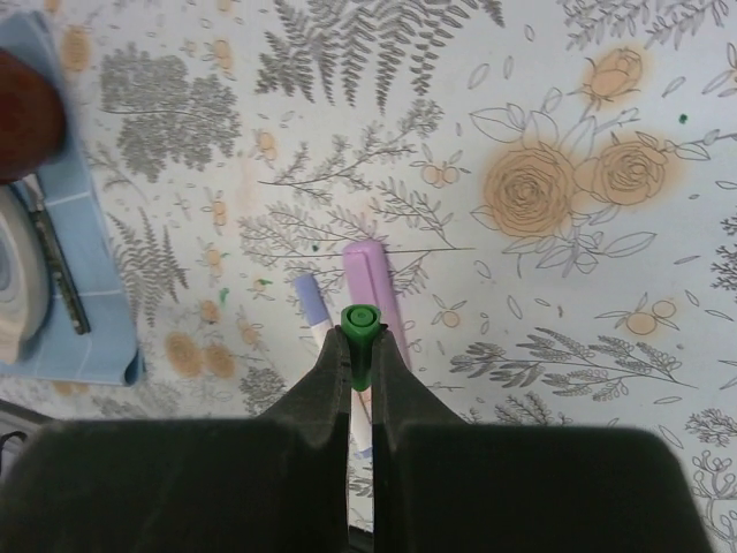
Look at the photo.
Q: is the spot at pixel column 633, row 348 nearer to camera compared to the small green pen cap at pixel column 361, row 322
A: no
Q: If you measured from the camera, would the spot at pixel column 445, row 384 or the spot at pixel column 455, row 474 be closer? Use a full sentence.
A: Measured from the camera, the closer of the spot at pixel column 445, row 384 and the spot at pixel column 455, row 474 is the spot at pixel column 455, row 474.
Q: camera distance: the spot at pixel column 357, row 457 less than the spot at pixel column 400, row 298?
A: yes
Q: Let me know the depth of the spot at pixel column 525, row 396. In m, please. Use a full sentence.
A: From where the picture was taken, the spot at pixel column 525, row 396 is about 0.236 metres away.
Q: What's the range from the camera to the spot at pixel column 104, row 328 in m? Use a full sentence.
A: The spot at pixel column 104, row 328 has a depth from the camera of 0.403 metres.
